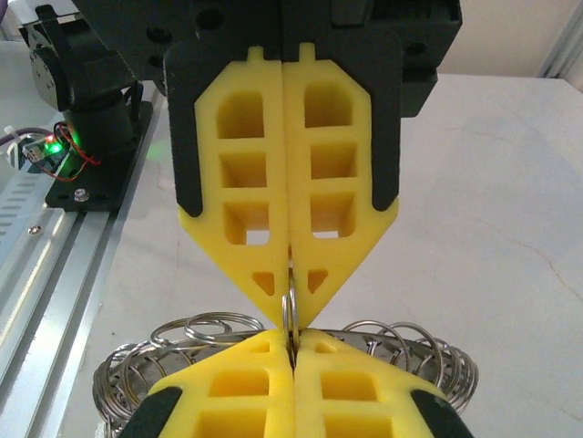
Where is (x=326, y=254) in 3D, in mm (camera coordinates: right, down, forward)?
(9, 8, 83)

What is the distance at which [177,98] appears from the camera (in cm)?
7.9

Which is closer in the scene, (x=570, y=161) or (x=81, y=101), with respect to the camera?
(x=81, y=101)

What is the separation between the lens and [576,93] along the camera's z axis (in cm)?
62.3

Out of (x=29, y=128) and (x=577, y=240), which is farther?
(x=29, y=128)

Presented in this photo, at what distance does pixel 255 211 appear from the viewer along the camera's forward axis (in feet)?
0.28

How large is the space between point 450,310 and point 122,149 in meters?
0.37

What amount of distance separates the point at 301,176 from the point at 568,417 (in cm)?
29.6

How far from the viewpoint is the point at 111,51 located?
0.31 meters

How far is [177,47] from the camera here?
0.08 m

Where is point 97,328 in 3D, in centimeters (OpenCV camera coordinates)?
(-14.4, 8.2, 26.6)

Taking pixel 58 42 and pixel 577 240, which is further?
pixel 577 240

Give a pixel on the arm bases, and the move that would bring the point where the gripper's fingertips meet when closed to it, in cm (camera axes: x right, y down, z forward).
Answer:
(96, 173), offset (-20.3, -8.1, 27.6)

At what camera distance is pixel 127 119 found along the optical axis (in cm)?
38.5

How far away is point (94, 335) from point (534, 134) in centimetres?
59.7

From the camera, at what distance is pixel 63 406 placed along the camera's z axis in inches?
9.04

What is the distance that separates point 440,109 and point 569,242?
10.52 inches

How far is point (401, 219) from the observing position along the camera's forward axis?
37.2cm
